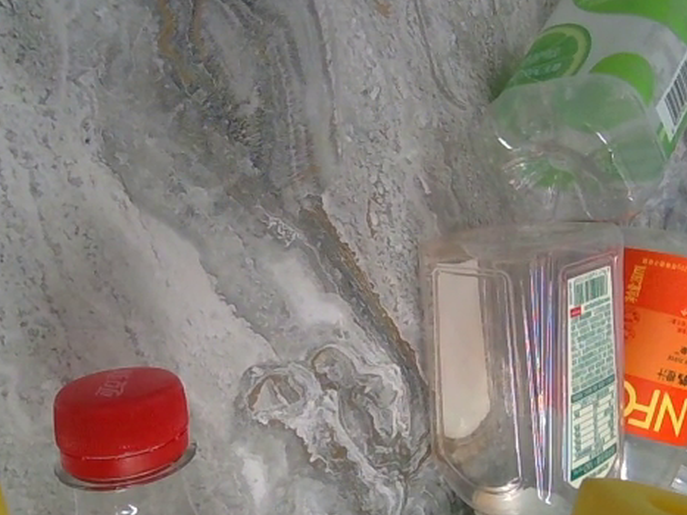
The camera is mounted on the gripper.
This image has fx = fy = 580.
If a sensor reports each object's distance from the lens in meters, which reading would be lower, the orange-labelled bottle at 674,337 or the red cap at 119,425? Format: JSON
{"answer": "the red cap"}
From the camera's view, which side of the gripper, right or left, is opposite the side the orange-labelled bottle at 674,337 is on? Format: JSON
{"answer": "left"}
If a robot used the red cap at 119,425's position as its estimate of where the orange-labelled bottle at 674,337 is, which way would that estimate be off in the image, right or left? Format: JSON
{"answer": "left"}
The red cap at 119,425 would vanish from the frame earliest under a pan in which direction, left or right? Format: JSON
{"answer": "right"}
